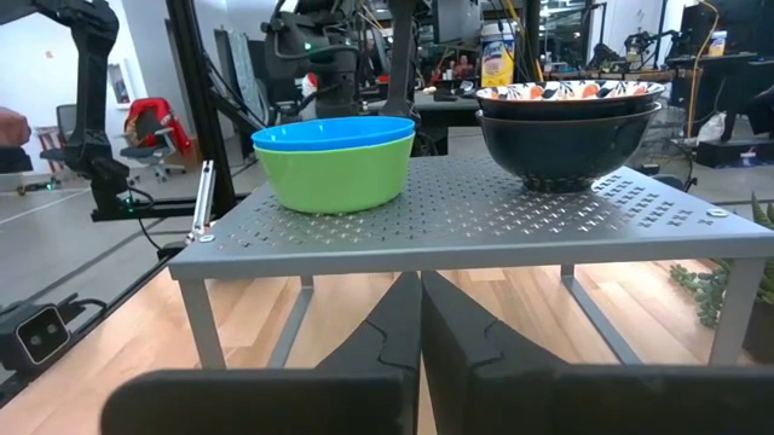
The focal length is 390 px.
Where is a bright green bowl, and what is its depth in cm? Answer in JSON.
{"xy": [334, 169], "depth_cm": 24.3}
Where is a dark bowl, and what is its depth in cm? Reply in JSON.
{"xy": [562, 139], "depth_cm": 22.8}
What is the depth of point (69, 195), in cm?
430.5
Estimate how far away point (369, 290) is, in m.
0.47
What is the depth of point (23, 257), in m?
2.73
